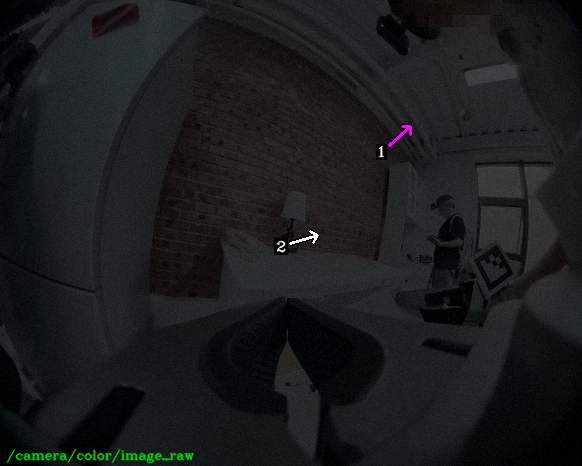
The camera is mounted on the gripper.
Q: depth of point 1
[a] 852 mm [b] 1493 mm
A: b
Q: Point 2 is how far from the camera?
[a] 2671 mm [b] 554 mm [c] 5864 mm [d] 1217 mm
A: d
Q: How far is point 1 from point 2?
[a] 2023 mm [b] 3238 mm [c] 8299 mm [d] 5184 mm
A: a
